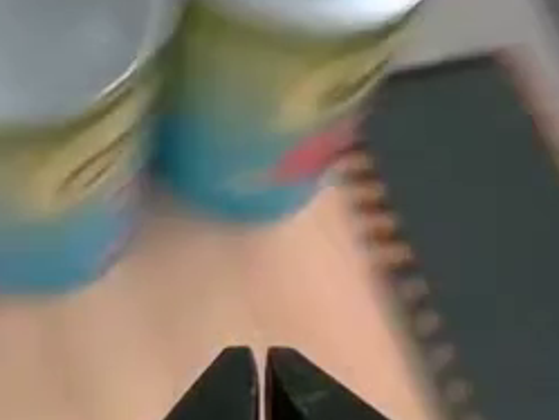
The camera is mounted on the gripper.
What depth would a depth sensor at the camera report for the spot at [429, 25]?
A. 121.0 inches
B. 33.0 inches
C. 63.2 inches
C.
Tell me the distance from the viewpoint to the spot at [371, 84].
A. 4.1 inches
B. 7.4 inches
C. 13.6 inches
B.
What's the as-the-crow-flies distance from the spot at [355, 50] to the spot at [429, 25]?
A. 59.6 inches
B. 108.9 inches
A.
